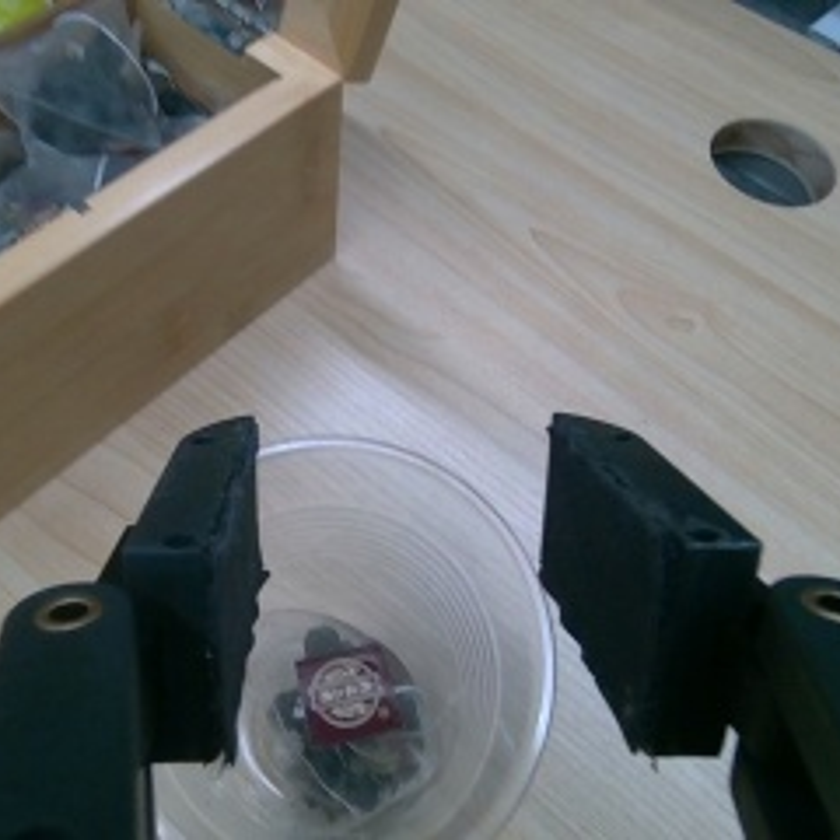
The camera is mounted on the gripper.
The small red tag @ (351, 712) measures 2.2 centimeters across.
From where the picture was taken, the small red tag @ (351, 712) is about 19.0 centimeters away.
